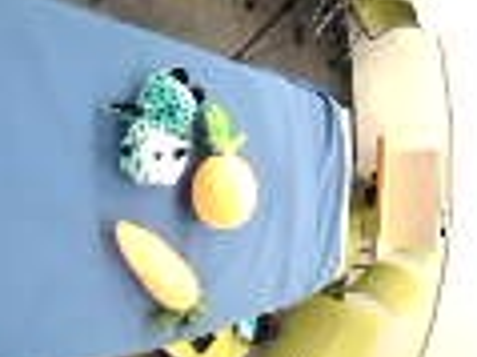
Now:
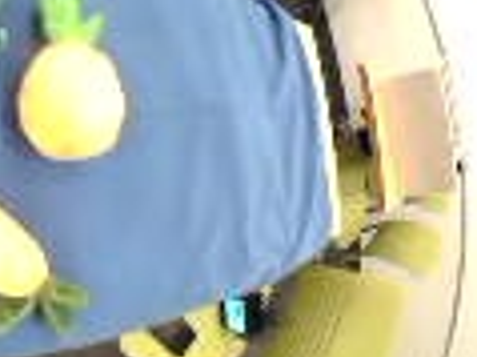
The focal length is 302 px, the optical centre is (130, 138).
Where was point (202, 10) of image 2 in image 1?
[284, 111]
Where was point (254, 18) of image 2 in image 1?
[313, 112]
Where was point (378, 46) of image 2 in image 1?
[394, 104]
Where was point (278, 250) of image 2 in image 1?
[304, 284]
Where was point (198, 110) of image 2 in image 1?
[273, 189]
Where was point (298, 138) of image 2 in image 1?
[326, 205]
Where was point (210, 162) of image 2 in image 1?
[274, 224]
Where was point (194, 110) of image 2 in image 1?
[271, 189]
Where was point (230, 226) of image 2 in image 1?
[277, 267]
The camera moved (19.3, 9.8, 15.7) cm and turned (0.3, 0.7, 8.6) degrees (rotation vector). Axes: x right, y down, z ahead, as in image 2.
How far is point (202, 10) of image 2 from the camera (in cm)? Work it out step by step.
Match in image 1: (284, 111)
Lens distortion: too large to triangulate
Estimated depth ≈ 43.8 cm
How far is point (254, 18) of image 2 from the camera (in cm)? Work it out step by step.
Match in image 1: (313, 112)
Lens distortion: too large to triangulate
Estimated depth ≈ 51.1 cm
